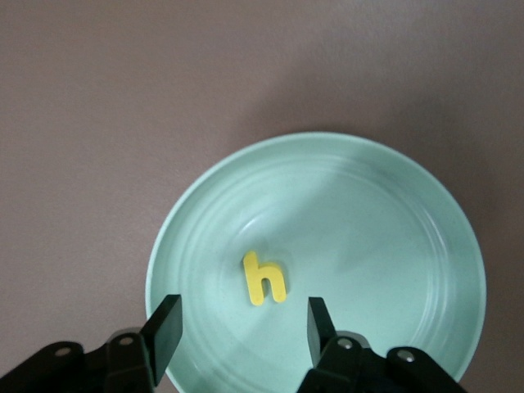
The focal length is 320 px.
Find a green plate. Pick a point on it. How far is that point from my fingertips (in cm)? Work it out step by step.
Where the fingertips would meet: at (244, 320), depth ≈ 16.4 cm
Green plate: at (363, 231), depth ≈ 20.2 cm
Ahead = object depth - fingertip depth = 20.2 - 16.4 = 3.8 cm
Right of the fingertips ≈ 7.3 cm
Down from the fingertips ≈ -4.2 cm
Distance = sqrt(ahead^2 + right^2 + down^2) = sqrt(3.8^2 + 7.3^2 + (-4.2)^2) = 9.2 cm
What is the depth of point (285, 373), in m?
0.217
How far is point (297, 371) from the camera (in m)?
0.217
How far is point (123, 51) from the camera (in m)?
0.199
